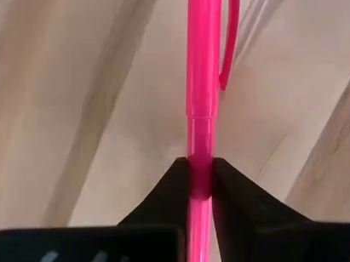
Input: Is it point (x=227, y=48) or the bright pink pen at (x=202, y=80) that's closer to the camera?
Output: The bright pink pen at (x=202, y=80).
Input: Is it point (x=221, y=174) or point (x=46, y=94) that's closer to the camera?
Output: Point (x=221, y=174).
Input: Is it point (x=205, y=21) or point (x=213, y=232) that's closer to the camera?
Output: Point (x=205, y=21).
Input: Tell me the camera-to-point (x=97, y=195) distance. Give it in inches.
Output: 5.4 inches.
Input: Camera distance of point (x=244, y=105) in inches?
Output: 4.8 inches.
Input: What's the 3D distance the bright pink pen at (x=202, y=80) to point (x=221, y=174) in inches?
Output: 1.3 inches.
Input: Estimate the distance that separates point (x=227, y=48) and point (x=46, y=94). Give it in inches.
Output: 3.4 inches.
